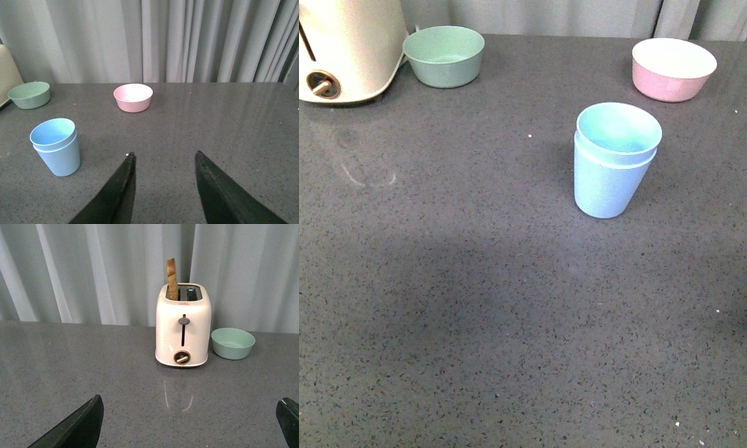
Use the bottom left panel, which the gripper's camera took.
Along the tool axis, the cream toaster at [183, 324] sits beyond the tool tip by 367 mm.
